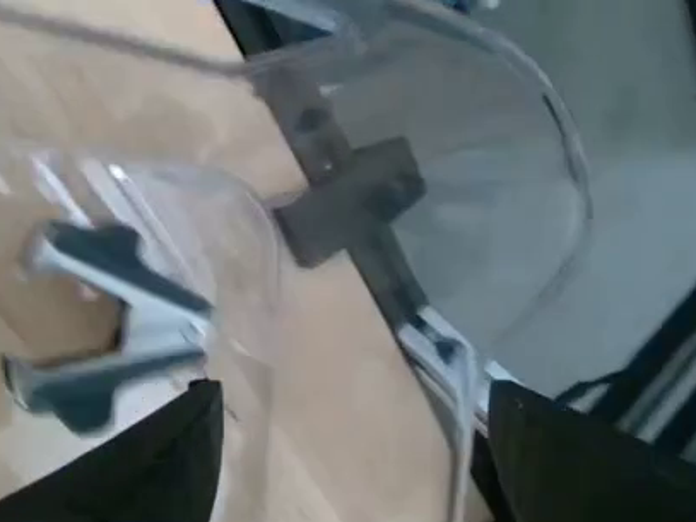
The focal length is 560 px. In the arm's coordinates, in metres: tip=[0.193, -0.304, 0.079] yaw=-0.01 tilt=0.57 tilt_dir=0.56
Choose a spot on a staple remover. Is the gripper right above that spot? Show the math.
Staple remover: at (156, 322)
Spot straight below the gripper: (216, 358)
Gap right in the image ≈ -0.023 m
Gap up in the image ≈ 0.014 m
Image right, in the arm's axes = (cos(yaw), sin(yaw)) = (cos(-0.01), sin(-0.01)) = (1.000, -0.010)
Image up, in the arm's axes = (-sin(yaw), cos(yaw)) = (0.010, 1.000)
Move = gap right × image right + gap up × image up = -0.023 × (1.000, -0.010) + 0.014 × (0.010, 1.000) = (-0.023, 0.014) m
New position = tip + move = (0.193, -0.304) + (-0.023, 0.014) = (0.170, -0.290) m
Length of the move = √((-0.023)² + 0.014²) = 0.027 m
Lined up (within 0.02 m)? 0.027 ≥ 0.02, so no
